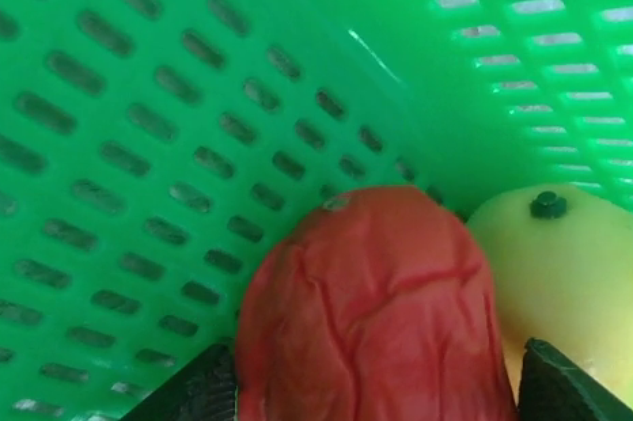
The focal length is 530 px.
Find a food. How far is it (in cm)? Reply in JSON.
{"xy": [375, 401], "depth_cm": 7.6}
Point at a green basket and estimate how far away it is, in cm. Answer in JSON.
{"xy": [190, 48], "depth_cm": 7.8}
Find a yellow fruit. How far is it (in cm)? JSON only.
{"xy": [592, 280], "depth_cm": 9.6}
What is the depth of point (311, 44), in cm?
8.9
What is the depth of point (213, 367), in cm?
8.4
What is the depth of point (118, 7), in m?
0.071
